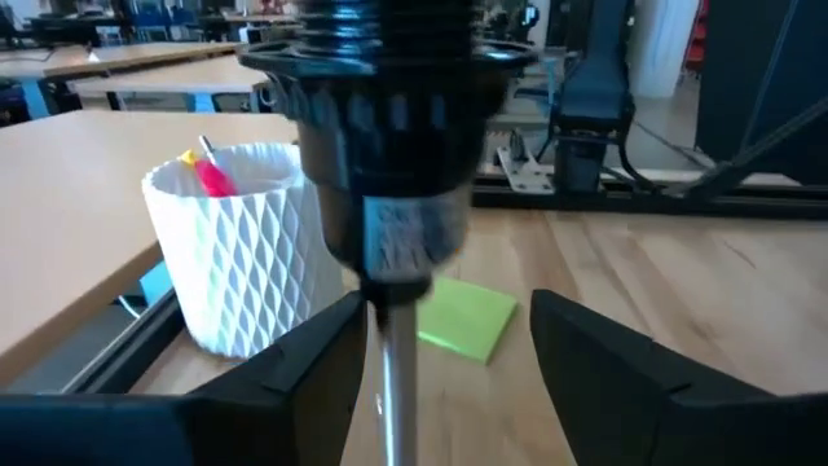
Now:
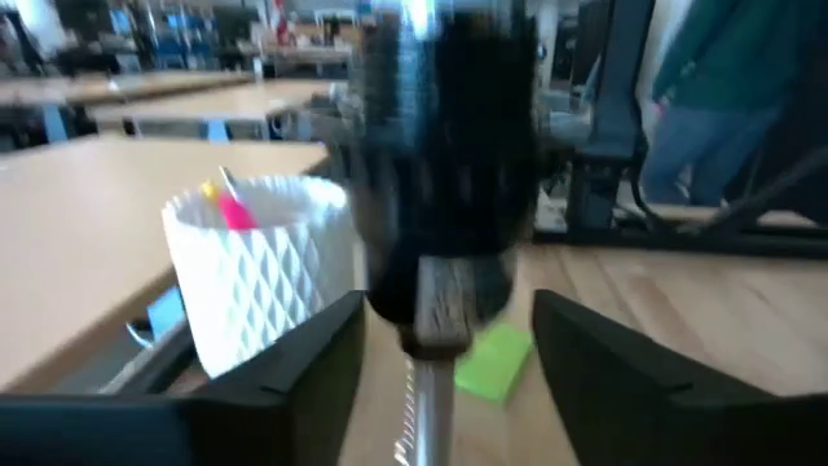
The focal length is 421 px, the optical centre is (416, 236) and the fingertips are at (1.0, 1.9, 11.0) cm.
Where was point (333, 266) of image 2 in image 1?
[311, 227]
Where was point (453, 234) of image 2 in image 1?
[398, 173]
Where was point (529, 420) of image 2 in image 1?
[512, 375]
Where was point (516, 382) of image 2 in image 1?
[500, 341]
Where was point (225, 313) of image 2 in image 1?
[207, 277]
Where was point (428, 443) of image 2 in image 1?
[394, 398]
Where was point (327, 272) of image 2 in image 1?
[308, 234]
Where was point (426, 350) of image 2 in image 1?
[382, 293]
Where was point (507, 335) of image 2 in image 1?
[492, 298]
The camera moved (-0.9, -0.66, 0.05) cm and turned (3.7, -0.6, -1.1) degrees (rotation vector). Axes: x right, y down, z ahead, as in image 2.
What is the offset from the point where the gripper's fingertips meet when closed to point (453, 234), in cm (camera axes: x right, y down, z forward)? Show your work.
Same point in image 1: (398, 173)
Lens distortion: small
With the camera's turn undone = (398, 173) rotated by (-3.7, 0.6, 1.1) degrees = (403, 200)
Disparity in x = 403 - 453 = -50 px
Pixels from centre = 403 - 416 = -13 px
Depth = (focal length * move right - pixels from centre * move ahead) / disparity = (421 * (-0.9) - (-13) * 0.05) / (-50) = (-378.9 - (-0.65)) / (-50) = -378.25 / (-50) = 7.6 cm
Right of the camera = (x - centre x) * depth / focal length = (453 - 416) * 7.6 / 421 = 0.7 cm
Down from the camera = (y - centre y) * depth / focal length = (234 - 236) * 7.6 / 421 = 0.0 cm
From the fingertips = (right, down, depth) - fingertips = (0.7, 0.0, 7.6) - (1.0, 1.9, 11.0) = (-0.3, -1.9, -3.4) cm
Between the fingers? no
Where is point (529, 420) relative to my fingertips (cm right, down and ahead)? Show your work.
Same point in image 1: (512, 375)
Lens distortion: small, but the point shifts too little to triangulate reliably
Estimated depth ~ 27.1 cm
Right of the camera = (x - centre x) * depth / focal length = (529 - 416) * 27.1 / 421 = 7.3 cm
Down from the camera = (y - centre y) * depth / focal length = (420 - 236) * 27.1 / 421 = 11.8 cm
From the fingertips = (right, down, depth) - fingertips = (7.3, 11.8, 27.1) - (1.0, 1.9, 11.0) = (6.3, 9.9, 16.1) cm
Between the fingers? no
